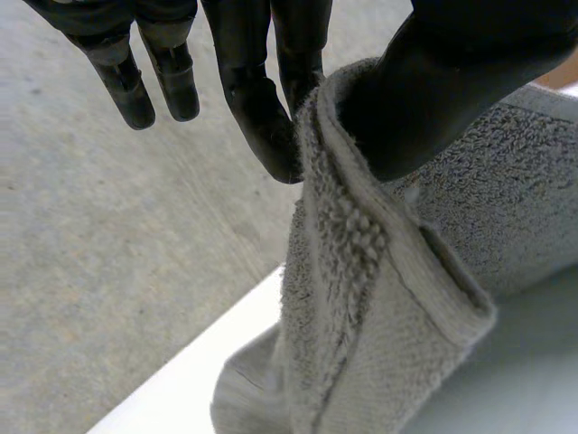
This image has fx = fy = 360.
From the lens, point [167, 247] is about 64.2 cm away.
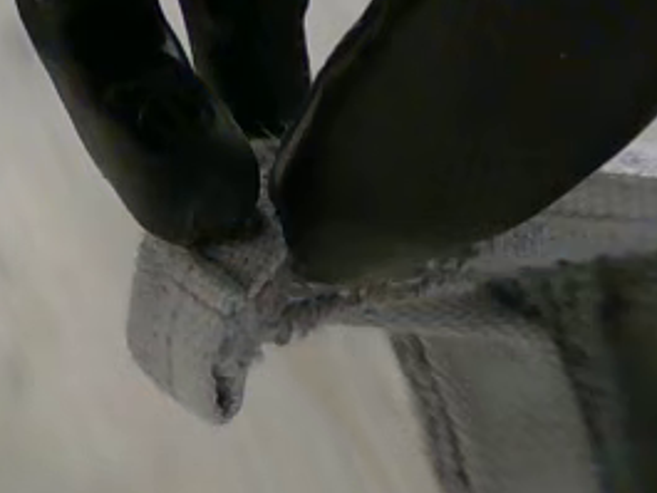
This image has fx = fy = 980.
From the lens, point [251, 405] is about 63.3 cm away.
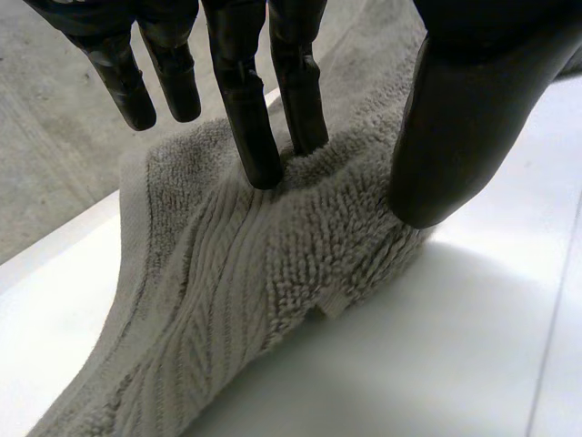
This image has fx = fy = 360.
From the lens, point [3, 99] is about 43.6 cm away.
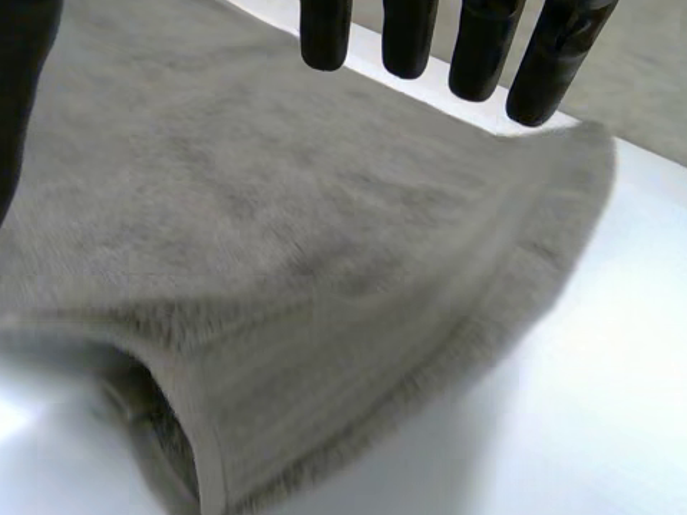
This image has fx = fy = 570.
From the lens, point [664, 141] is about 63.5 cm away.
